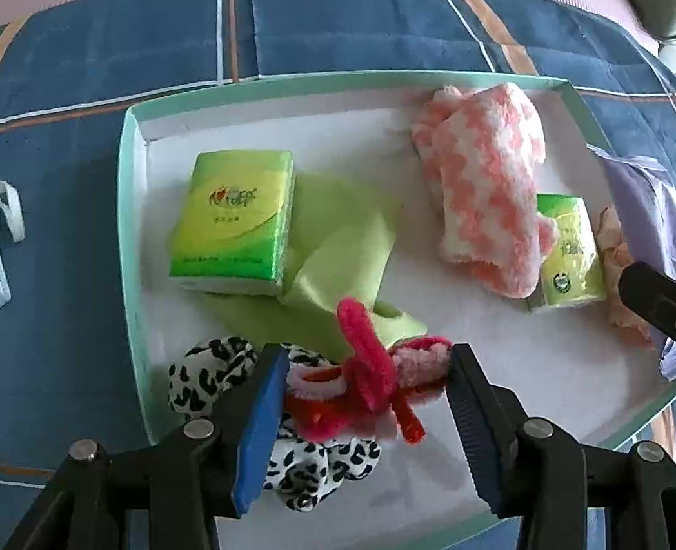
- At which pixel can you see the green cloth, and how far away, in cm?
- (346,248), 16.3 centimetres
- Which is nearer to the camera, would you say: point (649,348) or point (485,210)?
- Point (485,210).
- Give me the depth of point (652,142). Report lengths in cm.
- 25.4 centimetres.
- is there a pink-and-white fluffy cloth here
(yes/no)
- Yes.
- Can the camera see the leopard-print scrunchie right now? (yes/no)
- Yes.
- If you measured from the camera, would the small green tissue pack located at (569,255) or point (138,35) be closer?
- The small green tissue pack located at (569,255).
